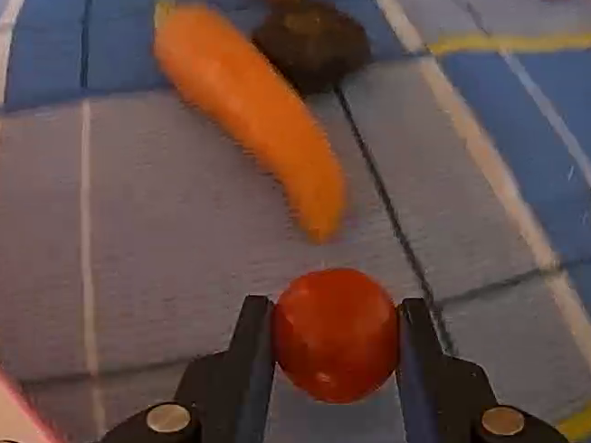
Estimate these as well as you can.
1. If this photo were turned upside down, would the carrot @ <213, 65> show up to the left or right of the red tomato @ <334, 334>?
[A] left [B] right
[B]
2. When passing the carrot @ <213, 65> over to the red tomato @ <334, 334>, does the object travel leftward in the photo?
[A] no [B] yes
[A]
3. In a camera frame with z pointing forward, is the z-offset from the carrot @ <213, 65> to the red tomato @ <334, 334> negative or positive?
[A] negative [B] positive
[A]
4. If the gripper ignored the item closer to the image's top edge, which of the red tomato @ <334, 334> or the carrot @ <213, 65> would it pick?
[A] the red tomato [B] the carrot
[A]
